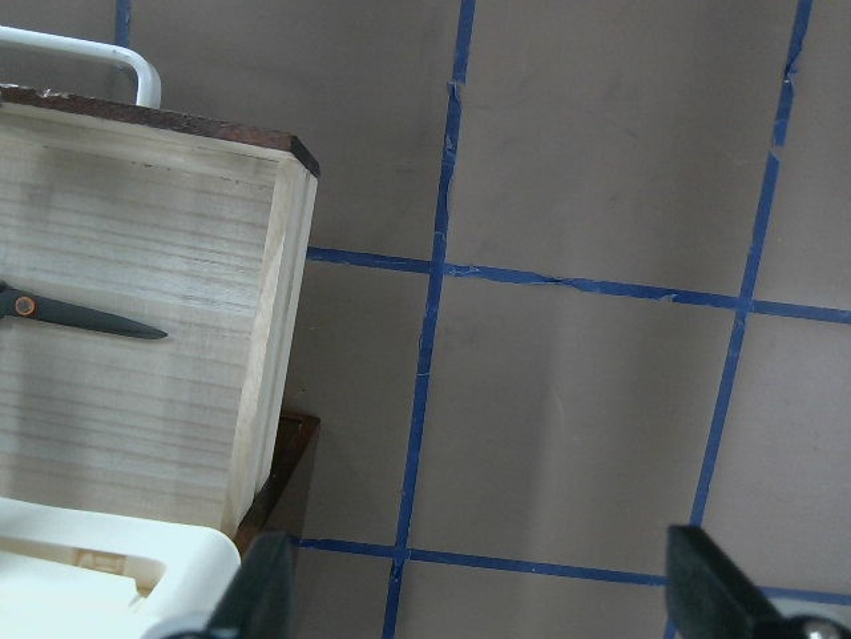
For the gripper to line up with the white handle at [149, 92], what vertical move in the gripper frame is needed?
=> Up: 15.6 centimetres.
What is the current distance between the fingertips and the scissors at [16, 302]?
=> 31.9 centimetres.
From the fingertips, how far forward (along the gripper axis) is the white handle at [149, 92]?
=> 17.6 centimetres.
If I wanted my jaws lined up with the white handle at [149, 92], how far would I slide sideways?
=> Left: 15.6 centimetres.
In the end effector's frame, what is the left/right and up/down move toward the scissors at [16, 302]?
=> Left: 24.7 centimetres; up: 4.6 centimetres.
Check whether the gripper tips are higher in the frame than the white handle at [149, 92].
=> No.
